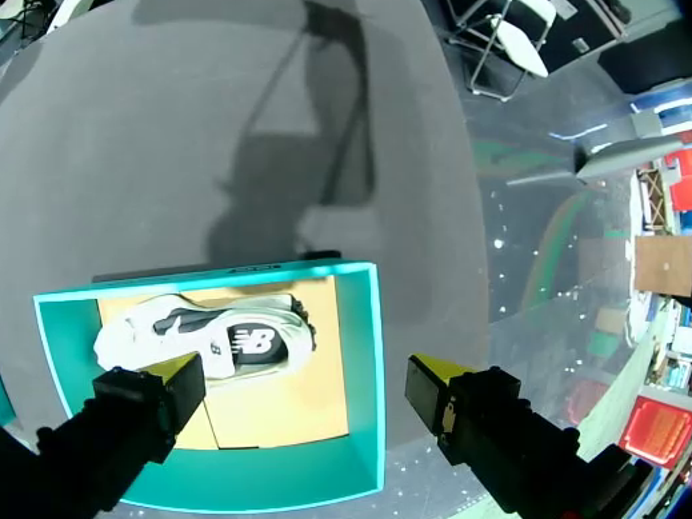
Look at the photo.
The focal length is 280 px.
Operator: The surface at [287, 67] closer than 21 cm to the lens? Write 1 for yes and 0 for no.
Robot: 0
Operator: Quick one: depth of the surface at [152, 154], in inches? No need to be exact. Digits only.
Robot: 12
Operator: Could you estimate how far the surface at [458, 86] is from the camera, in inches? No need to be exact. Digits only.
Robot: 54
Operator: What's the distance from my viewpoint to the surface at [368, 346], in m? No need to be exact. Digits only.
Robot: 0.28
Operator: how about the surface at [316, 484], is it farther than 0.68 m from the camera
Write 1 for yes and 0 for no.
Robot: 0
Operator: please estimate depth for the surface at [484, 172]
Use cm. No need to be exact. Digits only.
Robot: 141
